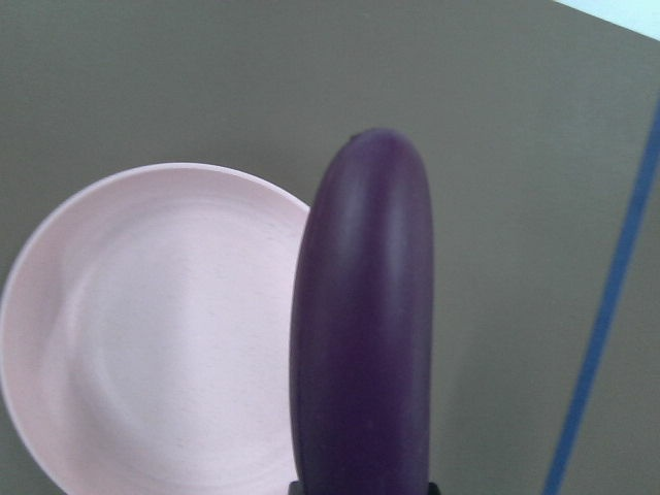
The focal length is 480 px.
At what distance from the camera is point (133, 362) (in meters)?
0.27

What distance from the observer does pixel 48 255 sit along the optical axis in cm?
25.8

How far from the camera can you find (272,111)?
27.6 cm

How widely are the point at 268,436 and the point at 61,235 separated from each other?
0.524ft

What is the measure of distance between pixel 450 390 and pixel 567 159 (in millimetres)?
156

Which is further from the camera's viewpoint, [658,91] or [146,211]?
[658,91]

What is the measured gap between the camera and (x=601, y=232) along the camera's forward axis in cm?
28.9

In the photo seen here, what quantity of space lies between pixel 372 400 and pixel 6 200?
0.813 feet

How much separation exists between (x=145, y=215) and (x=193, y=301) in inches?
2.18

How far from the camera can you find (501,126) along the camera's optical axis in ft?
0.93

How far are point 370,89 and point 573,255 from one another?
6.19 inches

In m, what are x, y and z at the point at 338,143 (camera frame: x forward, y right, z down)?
(0.279, 0.005, -0.062)

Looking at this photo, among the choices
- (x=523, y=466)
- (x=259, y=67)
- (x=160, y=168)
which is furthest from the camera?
(x=523, y=466)

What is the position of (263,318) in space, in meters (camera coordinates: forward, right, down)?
(0.275, -0.038, 0.039)

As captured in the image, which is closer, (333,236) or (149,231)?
(333,236)

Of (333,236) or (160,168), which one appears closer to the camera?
(333,236)

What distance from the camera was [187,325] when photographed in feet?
0.90

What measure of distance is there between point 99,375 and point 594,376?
295 mm

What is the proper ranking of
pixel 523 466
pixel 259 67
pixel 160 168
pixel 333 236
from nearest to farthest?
pixel 333 236 < pixel 160 168 < pixel 259 67 < pixel 523 466

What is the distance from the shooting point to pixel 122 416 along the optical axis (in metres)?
0.28

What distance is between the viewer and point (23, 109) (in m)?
0.27

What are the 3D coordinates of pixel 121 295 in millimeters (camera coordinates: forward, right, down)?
(271, -118, 26)

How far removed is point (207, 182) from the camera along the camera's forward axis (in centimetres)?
25.8
